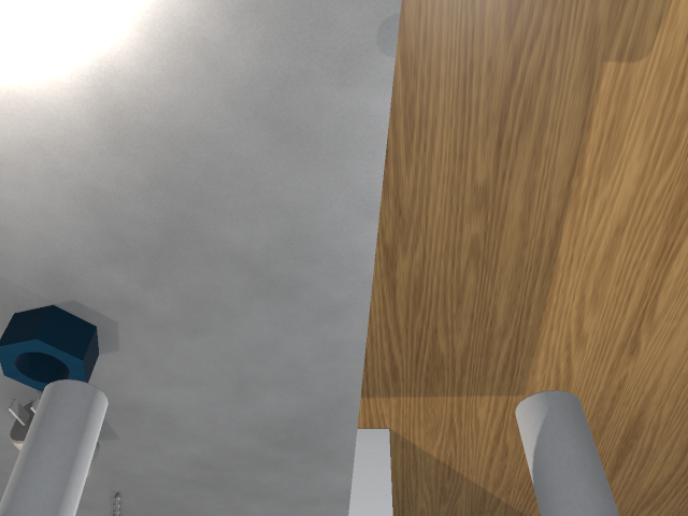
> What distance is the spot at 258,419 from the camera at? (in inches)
About 13.2 inches
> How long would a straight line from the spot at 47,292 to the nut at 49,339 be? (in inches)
About 0.8 inches
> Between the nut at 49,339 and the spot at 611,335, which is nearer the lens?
The nut at 49,339
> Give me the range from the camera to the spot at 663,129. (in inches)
About 47.9 inches
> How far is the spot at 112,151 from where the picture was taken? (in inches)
About 8.4 inches
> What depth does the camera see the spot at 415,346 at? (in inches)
About 67.1 inches
